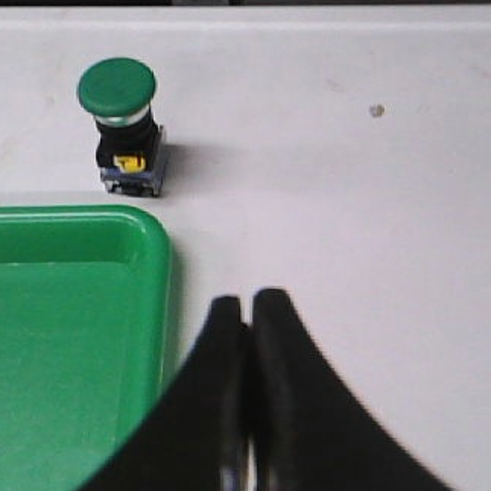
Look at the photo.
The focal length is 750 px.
Is the robot's tool lined up with the green button, allowing 51 millimetres of error? (yes/no)
No.
How far should the end effector advance along its axis to be level with the green button? Roughly is fine. Reply in plain English.
Roughly 246 millimetres ahead of the tips.
